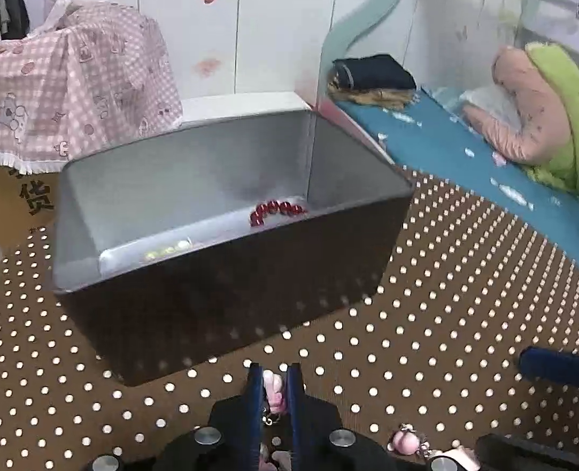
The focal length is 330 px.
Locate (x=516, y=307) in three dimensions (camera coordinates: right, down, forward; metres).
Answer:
(0.153, 0.041, 0.181)

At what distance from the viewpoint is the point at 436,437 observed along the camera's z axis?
0.383ft

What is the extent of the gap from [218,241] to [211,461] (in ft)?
0.205

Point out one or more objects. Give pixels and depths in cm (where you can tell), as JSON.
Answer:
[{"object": "bed", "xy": [490, 162], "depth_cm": 105.5}, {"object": "checked-cloth-covered carton", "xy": [52, 87], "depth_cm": 50.7}, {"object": "pale bead bracelet", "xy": [168, 251]}, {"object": "red bead bracelet", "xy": [276, 208]}, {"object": "grey metal box", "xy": [180, 199], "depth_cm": 18.9}]

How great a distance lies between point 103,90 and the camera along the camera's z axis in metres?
0.637

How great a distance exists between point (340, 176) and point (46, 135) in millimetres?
683

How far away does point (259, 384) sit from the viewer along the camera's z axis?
10.0 cm

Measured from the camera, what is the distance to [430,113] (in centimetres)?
131.4

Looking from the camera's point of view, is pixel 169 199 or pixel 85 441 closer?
pixel 85 441

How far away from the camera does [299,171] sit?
217 mm

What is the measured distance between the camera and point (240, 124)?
0.580ft

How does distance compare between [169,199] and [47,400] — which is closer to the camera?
[47,400]

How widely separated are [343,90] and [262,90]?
383mm

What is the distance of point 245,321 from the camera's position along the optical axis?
133 mm

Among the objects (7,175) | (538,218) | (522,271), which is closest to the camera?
(522,271)

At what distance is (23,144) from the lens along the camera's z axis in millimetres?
528

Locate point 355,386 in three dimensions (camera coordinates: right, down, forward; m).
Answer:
(0.031, 0.067, 0.135)

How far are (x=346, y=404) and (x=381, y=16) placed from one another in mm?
1608
